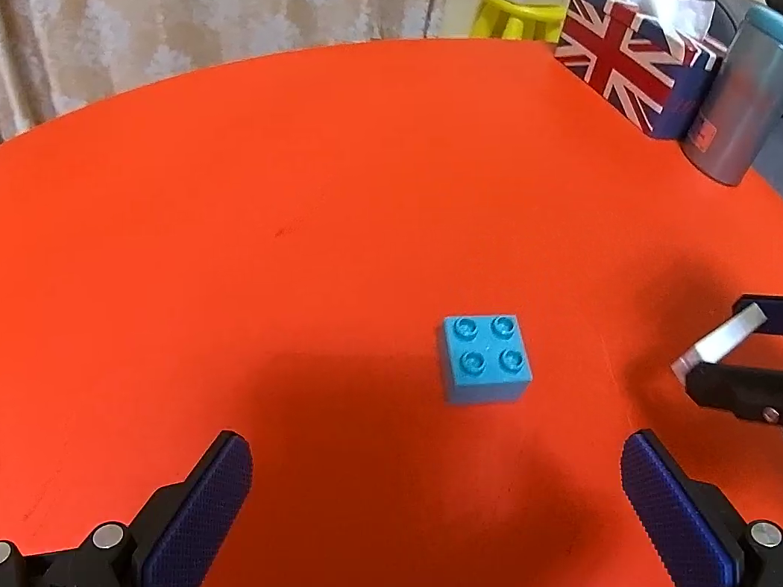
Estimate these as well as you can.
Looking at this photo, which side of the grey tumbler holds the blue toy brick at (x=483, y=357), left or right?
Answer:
left
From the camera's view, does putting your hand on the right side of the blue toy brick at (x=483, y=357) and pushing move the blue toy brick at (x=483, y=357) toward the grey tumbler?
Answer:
no
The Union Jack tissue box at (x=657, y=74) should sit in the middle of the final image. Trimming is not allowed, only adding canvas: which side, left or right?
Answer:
right
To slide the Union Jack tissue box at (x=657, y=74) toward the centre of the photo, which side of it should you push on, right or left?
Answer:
right
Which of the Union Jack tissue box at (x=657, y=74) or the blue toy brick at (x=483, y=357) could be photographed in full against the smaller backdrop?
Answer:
the blue toy brick
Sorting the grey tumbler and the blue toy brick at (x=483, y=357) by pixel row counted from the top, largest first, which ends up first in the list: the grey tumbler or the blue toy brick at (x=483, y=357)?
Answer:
the blue toy brick
